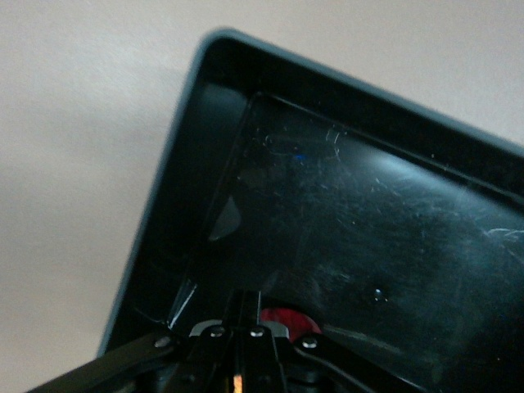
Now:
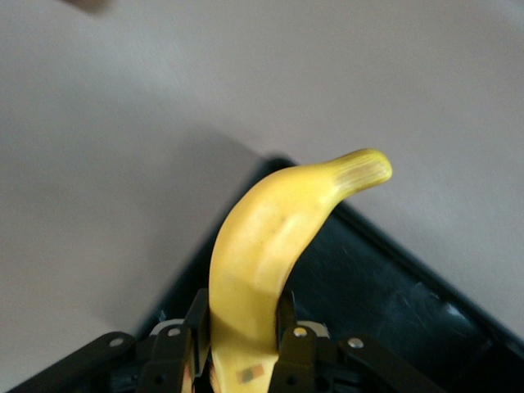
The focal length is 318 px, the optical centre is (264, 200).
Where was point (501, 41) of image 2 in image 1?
out of view
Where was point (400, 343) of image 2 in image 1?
[492, 294]
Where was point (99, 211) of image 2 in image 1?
[69, 210]
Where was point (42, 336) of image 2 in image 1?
[51, 367]
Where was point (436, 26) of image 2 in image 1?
out of view
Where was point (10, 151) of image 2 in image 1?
out of view
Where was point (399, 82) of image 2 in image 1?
out of view
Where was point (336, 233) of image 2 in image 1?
[362, 162]
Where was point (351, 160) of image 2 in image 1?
out of view
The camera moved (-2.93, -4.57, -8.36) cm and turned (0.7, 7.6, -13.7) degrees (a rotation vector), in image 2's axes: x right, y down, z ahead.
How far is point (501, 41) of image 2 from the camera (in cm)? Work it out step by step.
Match in image 1: out of view, so can't triangulate
Depth by eye ≈ 29.5 cm
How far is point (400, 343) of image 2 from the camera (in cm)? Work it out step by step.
Match in image 1: (492, 294)
Lens distortion: small
Corrected for the turn = (492, 294) rotated by (-0.7, -7.6, 13.7) degrees = (408, 334)
Shift in y = 334 - 343 = -9 px, too small to triangulate
Depth by eye ≈ 33.9 cm
